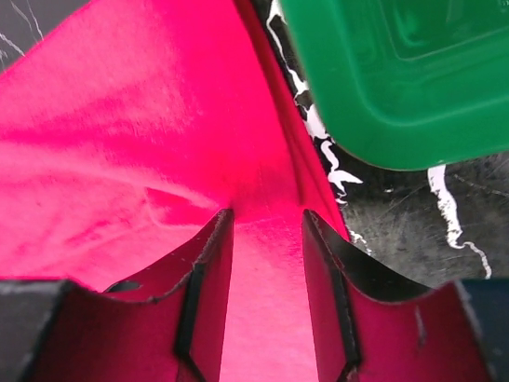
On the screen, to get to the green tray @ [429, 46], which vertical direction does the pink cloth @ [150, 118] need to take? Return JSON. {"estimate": "up"}
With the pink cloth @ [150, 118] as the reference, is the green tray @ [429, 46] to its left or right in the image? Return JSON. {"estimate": "right"}
